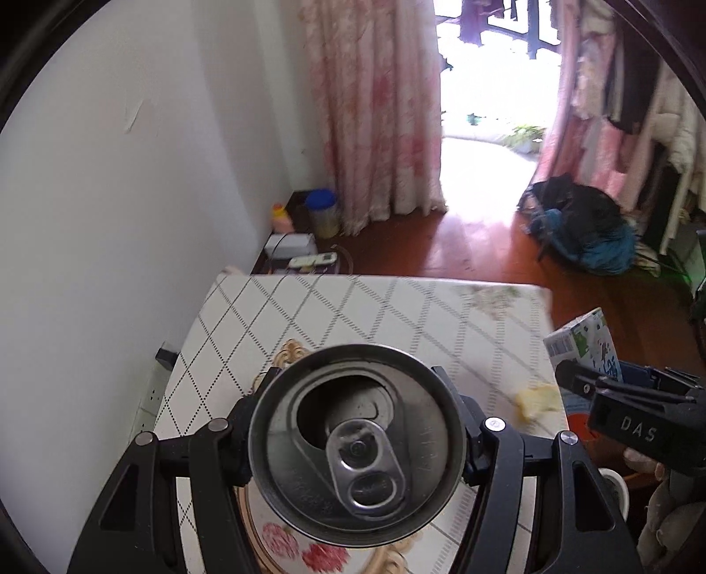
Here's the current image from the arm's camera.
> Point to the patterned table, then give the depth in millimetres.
(353, 309), 388 millimetres
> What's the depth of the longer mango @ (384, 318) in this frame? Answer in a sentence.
I can't see the longer mango here.
